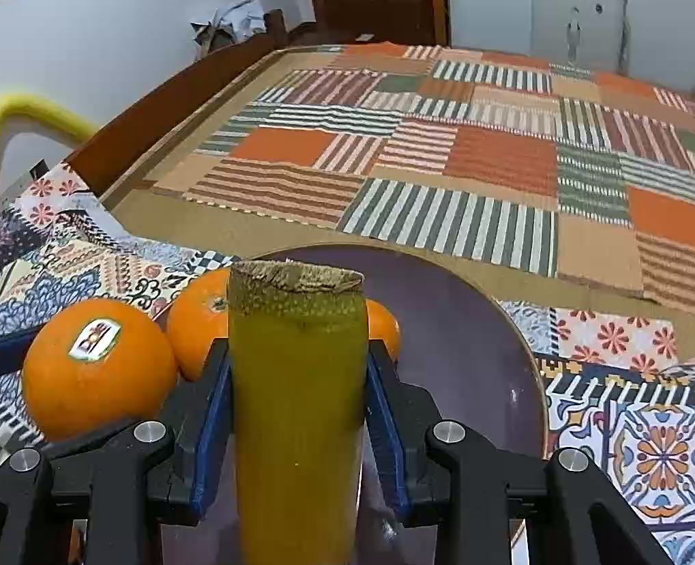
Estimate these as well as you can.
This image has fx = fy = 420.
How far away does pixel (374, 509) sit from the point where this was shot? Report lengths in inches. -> 5.9 inches from the camera.
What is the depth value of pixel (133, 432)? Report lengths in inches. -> Depth: 2.9 inches.
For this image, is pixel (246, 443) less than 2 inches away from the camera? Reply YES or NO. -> NO
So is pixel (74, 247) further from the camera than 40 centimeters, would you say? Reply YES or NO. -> NO
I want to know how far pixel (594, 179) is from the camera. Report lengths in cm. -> Approximately 58.7 centimeters.
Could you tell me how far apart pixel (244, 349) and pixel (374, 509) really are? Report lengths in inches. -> Around 3.8 inches, point to point.
